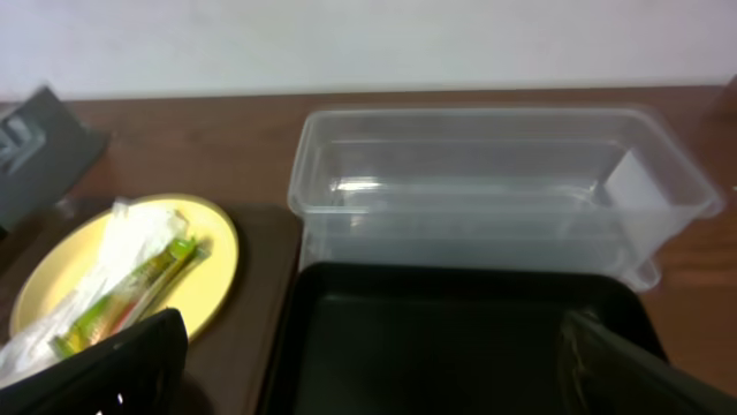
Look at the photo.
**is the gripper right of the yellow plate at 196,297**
yes

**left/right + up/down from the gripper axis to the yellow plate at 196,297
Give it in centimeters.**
left by 15.2cm, then down by 14.1cm

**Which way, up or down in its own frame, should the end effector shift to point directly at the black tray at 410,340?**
down

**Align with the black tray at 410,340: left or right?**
right

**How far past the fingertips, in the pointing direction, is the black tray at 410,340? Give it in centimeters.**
16.2cm

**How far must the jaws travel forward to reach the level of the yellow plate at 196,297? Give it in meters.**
0.195m

